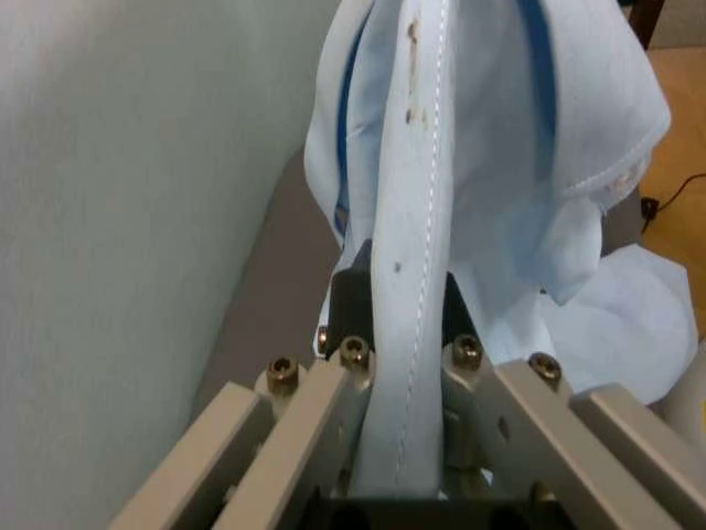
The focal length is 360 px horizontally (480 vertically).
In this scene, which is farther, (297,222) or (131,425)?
(297,222)

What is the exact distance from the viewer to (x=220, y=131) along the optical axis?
57.0 cm

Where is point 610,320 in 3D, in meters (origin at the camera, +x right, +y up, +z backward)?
(0.281, -0.042, -0.383)

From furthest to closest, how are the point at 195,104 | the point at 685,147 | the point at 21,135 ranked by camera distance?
the point at 685,147
the point at 195,104
the point at 21,135

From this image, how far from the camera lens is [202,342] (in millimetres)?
557

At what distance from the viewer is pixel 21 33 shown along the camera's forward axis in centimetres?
34.5

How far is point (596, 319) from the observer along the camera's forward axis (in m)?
0.38

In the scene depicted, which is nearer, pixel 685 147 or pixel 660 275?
pixel 660 275

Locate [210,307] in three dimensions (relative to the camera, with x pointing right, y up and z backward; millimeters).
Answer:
(-223, -47, -569)

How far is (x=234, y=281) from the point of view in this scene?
2.017 ft

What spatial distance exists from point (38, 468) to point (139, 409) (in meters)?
0.11

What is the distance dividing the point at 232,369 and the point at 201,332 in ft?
0.21

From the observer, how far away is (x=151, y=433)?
480 millimetres

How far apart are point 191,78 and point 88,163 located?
0.596ft

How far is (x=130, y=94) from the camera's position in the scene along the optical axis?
43.3 cm

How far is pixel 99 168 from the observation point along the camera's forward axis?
1.320 feet

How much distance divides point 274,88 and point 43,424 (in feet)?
1.65

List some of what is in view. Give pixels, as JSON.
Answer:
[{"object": "stitched hem", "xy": [402, 330]}]
